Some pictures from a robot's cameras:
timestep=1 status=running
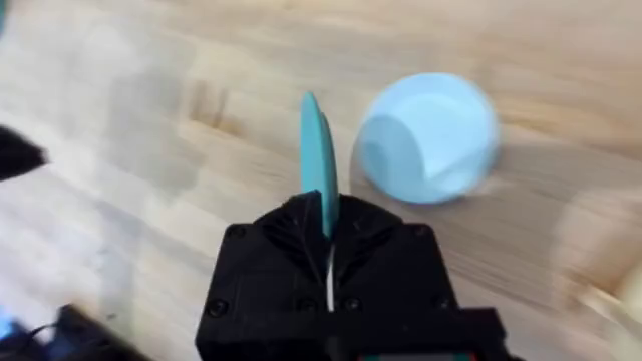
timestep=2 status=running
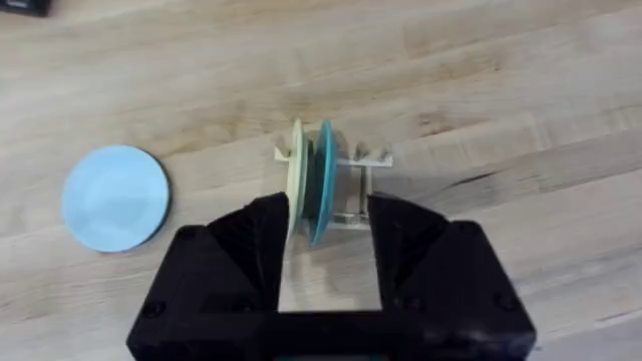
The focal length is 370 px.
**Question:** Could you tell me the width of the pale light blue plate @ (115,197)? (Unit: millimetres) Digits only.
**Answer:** 121

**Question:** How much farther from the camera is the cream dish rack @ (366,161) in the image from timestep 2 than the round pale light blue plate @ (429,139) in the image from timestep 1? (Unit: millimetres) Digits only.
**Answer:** 74

